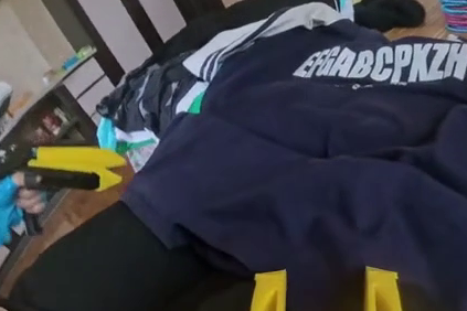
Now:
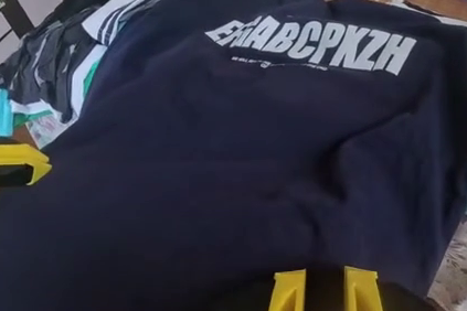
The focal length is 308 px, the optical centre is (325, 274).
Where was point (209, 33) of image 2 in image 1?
[295, 69]
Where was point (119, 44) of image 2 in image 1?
[219, 81]
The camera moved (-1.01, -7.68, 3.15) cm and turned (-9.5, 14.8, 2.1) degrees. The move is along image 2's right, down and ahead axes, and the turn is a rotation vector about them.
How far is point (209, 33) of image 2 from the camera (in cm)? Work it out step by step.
In image 1: (295, 69)
Lens distortion: too large to triangulate
Depth ~ 42.9 cm
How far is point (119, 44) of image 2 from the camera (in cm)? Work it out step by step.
In image 1: (219, 81)
Lens distortion: too large to triangulate
Depth ~ 35.1 cm
